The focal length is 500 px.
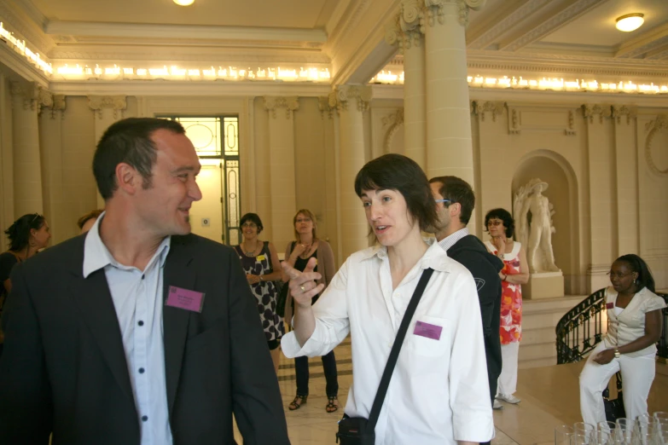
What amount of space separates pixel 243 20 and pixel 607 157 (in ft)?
32.8

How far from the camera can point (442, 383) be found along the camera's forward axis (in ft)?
5.65

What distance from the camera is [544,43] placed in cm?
1200

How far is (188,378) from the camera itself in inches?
57.4

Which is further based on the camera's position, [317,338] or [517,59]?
[517,59]

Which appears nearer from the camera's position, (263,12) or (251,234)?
(251,234)

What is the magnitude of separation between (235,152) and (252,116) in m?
0.95

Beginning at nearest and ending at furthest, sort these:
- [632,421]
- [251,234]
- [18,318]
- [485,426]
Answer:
1. [18,318]
2. [485,426]
3. [632,421]
4. [251,234]

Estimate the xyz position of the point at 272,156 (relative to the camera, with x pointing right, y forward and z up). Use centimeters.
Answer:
(-144, 1162, 155)

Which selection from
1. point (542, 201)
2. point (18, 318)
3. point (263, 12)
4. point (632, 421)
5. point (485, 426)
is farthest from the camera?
point (542, 201)

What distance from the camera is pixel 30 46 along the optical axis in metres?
9.81

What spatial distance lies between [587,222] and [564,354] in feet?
22.7

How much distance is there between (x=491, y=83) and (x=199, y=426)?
1258 centimetres

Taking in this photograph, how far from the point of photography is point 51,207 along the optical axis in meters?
10.8

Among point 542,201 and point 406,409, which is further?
point 542,201

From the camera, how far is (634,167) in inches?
529

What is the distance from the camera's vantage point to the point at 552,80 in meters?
12.9

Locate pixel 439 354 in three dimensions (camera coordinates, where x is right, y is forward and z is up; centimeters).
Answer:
(36, 171, -45)

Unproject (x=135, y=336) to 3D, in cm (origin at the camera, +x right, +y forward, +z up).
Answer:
(-58, 146, -33)

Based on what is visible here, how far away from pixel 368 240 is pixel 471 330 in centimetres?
919

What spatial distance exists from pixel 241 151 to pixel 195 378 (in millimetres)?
10628

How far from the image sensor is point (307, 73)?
11.8m

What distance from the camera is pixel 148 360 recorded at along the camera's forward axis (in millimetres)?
1466
